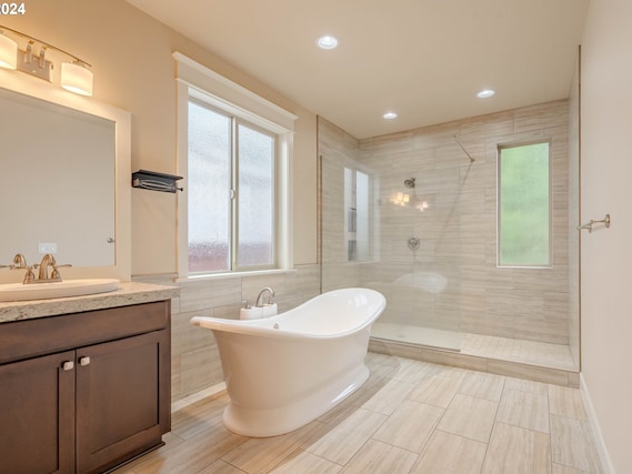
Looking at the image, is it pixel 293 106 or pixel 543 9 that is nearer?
pixel 543 9

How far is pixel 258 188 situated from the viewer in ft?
10.7

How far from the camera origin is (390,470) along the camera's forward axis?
1.66 metres

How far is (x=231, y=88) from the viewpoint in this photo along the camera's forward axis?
281cm

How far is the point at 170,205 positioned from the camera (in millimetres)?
2373

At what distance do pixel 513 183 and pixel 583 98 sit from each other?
5.01 feet

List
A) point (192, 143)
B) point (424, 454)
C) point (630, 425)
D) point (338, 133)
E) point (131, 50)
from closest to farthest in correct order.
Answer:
point (630, 425)
point (424, 454)
point (131, 50)
point (192, 143)
point (338, 133)

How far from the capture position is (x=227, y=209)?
116 inches

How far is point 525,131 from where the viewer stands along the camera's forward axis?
11.5ft

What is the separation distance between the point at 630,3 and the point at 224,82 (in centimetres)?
255

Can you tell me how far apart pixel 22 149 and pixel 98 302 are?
964 millimetres

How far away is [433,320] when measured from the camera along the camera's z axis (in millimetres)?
3433

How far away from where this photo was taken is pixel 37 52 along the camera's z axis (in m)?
1.76

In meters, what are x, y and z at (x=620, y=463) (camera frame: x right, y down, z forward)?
(1.36, 1.01, 1.36)

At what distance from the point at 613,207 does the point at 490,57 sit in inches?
68.0

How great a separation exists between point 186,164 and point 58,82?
830 mm

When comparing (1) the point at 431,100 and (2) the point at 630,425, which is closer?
(2) the point at 630,425

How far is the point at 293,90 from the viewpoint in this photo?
10.6 ft

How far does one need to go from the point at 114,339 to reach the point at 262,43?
2265 millimetres

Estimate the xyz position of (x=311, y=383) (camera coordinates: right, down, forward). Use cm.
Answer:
(-3, 100, 219)

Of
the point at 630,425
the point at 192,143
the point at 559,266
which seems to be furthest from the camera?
the point at 559,266

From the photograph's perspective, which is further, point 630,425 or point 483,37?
point 483,37

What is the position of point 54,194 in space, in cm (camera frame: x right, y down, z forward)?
(-146, -24, 186)
